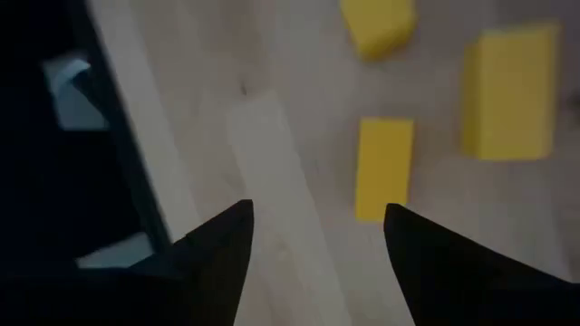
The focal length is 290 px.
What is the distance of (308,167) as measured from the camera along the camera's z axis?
0.188 meters

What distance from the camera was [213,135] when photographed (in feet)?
0.662

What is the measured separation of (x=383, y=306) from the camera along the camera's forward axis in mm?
187

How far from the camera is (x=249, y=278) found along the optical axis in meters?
0.209

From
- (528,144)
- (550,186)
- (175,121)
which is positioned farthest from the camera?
(175,121)

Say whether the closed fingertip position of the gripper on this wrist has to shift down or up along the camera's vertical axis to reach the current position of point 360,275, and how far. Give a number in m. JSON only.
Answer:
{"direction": "down", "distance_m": 0.054}

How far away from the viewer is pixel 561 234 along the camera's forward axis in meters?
0.159

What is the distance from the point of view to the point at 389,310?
0.187 m

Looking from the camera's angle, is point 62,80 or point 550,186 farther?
point 62,80

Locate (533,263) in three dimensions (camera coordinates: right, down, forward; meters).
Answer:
(0.136, 0.056, 0.164)

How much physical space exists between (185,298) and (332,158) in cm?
14.1

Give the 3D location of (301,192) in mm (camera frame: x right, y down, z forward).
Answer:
(6, 19, 191)

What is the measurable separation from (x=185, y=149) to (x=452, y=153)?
173 mm

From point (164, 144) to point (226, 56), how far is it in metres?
0.077

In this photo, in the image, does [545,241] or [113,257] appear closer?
[545,241]

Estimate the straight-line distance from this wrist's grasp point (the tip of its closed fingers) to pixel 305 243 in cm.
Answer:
9.2

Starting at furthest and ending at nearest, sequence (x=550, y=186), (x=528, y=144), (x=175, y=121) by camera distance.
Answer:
(x=175, y=121) > (x=550, y=186) > (x=528, y=144)

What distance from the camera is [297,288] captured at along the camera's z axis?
0.657 ft

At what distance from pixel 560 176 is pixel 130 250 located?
0.951 feet

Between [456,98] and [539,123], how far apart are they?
42mm

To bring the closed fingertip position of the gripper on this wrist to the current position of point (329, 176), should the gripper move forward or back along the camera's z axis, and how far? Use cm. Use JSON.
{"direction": "forward", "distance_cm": 7.7}

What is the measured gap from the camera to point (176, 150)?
210 mm

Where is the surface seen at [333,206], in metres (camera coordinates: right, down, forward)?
(0.026, 0.027, 0.187)

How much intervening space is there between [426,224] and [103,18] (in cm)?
24.9

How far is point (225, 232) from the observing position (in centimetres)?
7.8

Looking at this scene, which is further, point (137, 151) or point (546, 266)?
point (137, 151)

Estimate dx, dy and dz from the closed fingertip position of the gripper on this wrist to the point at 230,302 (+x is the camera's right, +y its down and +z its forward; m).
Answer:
(-0.027, 0.019, -0.030)
